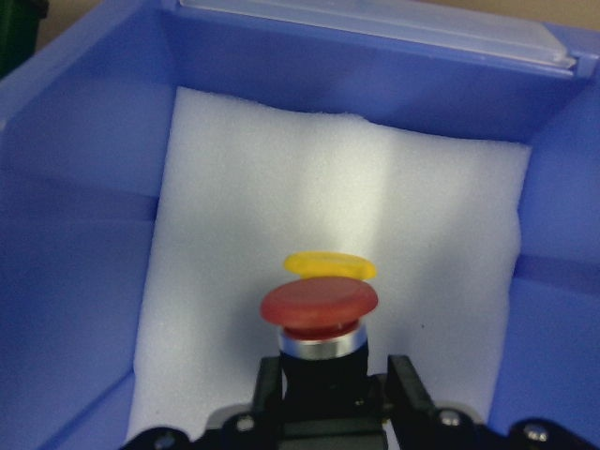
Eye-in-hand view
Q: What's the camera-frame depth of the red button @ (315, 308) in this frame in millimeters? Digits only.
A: 153
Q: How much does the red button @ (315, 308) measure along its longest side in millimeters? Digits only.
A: 43
